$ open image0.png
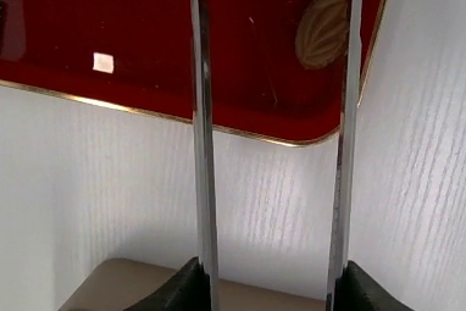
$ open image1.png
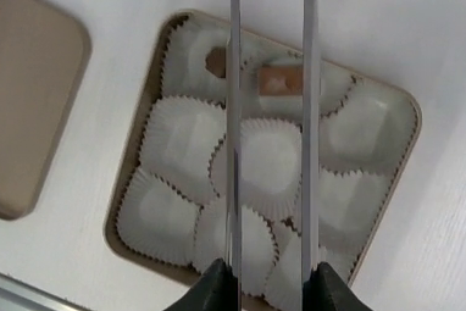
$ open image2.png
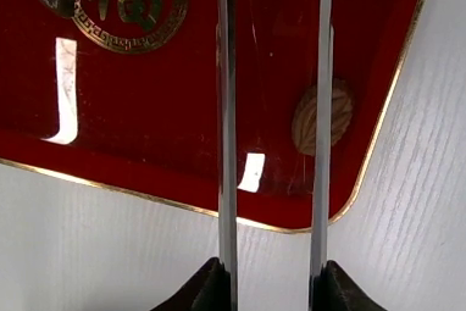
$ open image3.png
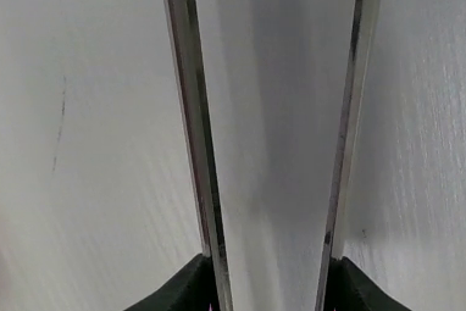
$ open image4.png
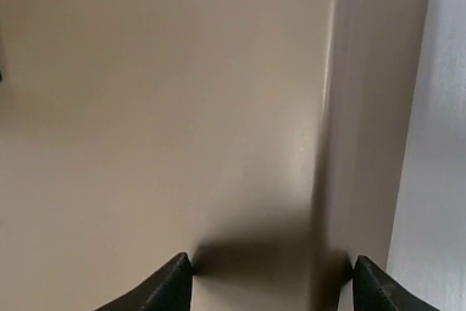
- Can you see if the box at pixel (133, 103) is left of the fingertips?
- yes
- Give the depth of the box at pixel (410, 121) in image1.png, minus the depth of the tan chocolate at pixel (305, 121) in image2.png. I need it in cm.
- 11.9 cm
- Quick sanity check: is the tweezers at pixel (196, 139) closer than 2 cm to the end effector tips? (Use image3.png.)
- no
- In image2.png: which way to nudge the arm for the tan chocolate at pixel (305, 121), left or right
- right
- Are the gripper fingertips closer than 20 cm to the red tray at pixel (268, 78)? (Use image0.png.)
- yes
